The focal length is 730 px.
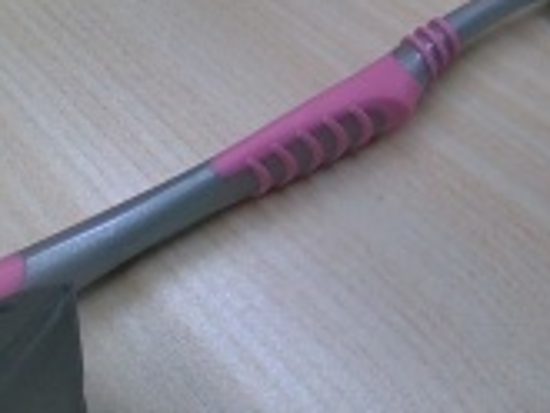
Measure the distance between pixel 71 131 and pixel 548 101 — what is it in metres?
0.086

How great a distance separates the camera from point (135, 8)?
15.0 centimetres

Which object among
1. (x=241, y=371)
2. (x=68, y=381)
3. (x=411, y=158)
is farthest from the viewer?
(x=411, y=158)

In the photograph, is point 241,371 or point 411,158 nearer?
point 241,371

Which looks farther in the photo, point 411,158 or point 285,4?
point 285,4

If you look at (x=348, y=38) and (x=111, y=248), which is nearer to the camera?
(x=111, y=248)

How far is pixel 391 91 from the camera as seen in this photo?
0.121 metres

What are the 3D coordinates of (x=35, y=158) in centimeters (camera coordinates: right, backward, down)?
(-4.2, -12.9, -0.8)

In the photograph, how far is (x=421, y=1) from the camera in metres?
0.148

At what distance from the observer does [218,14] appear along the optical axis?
14.8 cm

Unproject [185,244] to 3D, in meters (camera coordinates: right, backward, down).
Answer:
(-0.014, -0.118, 0.006)

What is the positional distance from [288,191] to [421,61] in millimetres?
32

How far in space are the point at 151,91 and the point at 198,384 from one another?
0.190 ft

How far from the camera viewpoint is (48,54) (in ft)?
0.470

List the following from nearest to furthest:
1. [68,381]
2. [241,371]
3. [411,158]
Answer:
1. [68,381]
2. [241,371]
3. [411,158]

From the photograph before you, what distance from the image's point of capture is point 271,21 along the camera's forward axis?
5.76 inches

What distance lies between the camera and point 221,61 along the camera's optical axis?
14.1cm

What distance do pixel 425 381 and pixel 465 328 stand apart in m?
0.011

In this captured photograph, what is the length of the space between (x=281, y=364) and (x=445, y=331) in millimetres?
25

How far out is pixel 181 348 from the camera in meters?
0.108

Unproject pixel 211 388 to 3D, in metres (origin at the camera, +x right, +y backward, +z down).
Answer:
(-0.009, -0.104, 0.027)

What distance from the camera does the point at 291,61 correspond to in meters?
0.140

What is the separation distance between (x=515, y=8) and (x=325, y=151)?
0.162 ft
